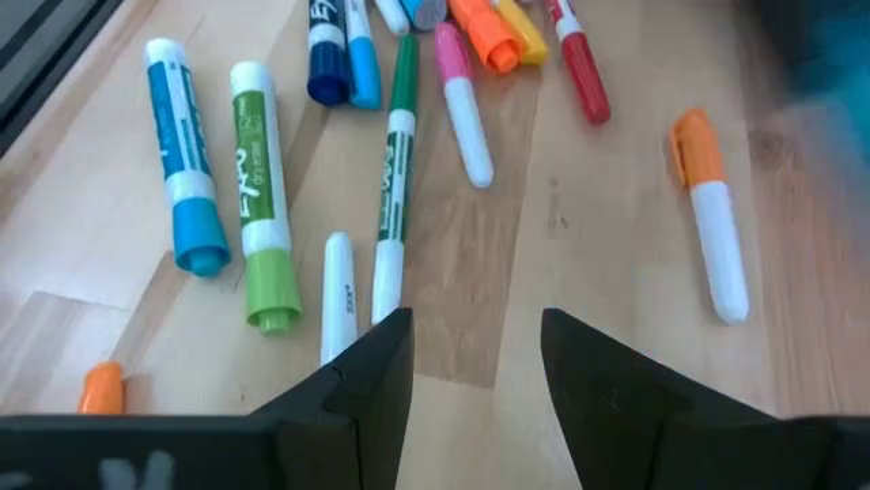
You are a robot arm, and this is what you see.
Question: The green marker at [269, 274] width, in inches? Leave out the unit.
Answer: 0.6

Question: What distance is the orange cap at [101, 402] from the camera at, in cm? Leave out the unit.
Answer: 13.8

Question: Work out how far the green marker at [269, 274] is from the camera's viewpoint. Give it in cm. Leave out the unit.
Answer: 14.7

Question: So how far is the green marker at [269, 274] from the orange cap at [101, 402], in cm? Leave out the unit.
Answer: 6.5

